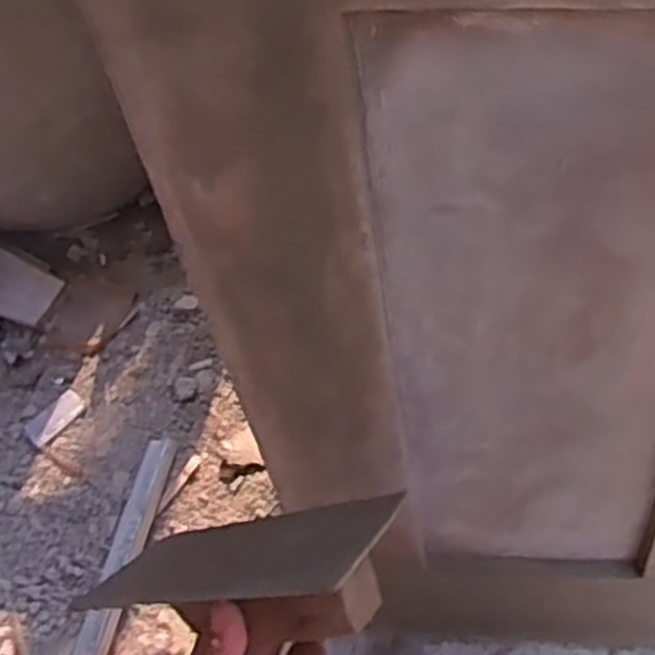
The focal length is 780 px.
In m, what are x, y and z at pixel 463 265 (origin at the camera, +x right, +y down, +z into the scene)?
(0.080, -0.036, 0.443)

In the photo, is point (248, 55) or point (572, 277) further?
point (572, 277)

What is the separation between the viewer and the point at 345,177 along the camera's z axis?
0.395 meters

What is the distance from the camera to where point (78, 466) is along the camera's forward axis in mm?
936

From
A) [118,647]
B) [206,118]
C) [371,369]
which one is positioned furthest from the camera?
[118,647]

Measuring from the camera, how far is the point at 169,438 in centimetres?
94.1

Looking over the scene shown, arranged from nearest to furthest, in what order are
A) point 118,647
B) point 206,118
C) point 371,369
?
point 206,118 → point 371,369 → point 118,647

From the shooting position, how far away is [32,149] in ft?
3.439

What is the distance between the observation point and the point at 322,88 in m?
0.359

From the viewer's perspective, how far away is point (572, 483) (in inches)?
23.47

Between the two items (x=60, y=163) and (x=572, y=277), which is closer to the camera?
(x=572, y=277)

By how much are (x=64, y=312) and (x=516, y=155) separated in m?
0.803

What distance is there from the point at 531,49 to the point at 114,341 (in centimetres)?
77.1

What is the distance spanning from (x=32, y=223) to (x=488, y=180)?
93.2 centimetres

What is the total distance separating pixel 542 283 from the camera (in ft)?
1.450

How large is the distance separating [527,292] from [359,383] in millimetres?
132

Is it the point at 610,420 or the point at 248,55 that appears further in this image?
the point at 610,420

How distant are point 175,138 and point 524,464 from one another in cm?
35.1

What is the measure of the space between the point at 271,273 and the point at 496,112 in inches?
6.42

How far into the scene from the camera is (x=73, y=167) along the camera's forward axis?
1.092 m

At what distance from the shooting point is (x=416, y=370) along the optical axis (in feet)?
1.690

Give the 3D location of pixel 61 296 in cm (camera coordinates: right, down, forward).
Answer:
(-33.5, -4.4, 107.9)

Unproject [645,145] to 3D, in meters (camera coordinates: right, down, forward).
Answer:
(0.157, -0.091, 0.361)
